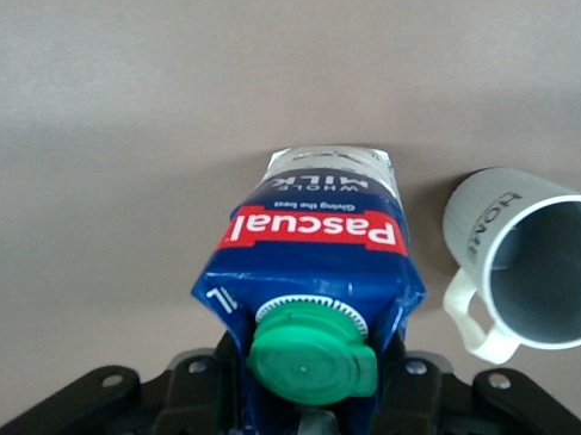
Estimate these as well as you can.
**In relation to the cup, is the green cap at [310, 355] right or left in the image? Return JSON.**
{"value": "left"}

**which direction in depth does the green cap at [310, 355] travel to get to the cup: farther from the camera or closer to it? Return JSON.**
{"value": "farther"}

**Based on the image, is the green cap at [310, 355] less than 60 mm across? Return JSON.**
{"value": true}

